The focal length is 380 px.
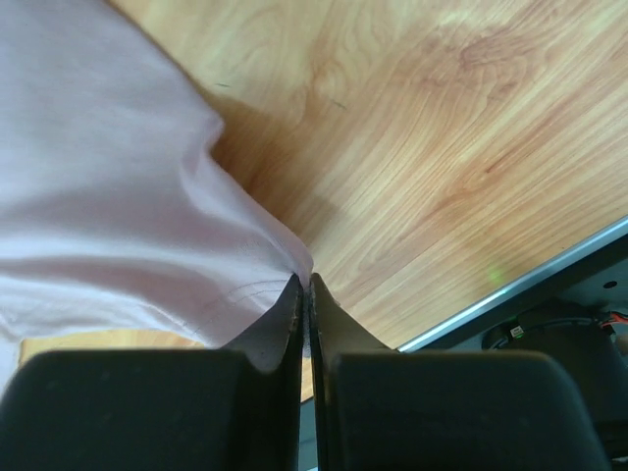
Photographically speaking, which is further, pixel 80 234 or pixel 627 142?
pixel 80 234

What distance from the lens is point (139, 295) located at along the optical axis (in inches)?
7.62

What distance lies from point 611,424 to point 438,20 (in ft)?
0.619

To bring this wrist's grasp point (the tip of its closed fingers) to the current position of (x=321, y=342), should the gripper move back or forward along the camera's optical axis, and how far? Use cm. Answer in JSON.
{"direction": "back", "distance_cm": 6.5}

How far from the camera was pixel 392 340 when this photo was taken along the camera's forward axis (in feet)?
0.825

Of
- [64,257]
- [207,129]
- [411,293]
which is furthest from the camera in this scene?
[411,293]

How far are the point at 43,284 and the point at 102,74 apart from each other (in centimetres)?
12.3

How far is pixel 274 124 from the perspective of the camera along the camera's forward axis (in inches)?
5.56

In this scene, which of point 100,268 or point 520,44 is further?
point 100,268

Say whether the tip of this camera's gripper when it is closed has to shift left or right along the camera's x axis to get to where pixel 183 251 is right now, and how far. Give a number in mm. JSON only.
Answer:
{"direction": "left", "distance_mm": 57}

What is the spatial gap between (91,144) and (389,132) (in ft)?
0.369

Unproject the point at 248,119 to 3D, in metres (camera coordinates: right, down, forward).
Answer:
(-0.022, -0.042, 0.140)

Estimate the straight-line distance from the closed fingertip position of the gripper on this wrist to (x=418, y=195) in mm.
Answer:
63

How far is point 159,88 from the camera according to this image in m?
0.128

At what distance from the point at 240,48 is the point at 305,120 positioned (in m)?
0.033

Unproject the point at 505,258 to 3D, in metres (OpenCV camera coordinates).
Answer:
(0.101, 0.013, 0.194)

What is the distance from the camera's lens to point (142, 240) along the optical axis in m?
0.172

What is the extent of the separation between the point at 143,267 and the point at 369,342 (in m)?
0.139

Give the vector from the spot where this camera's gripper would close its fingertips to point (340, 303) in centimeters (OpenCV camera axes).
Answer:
(1.9, 2.0, 7.3)

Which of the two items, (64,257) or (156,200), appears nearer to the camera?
(156,200)

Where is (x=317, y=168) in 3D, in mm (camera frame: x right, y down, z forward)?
(3, -27, 155)

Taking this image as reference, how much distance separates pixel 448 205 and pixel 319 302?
0.087 meters

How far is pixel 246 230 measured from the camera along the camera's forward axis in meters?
0.164

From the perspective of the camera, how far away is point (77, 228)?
0.550 ft

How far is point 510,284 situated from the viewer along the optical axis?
0.208 m

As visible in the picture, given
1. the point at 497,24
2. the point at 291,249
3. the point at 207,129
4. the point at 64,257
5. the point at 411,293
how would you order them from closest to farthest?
the point at 497,24
the point at 207,129
the point at 291,249
the point at 64,257
the point at 411,293

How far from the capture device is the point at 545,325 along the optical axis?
202mm
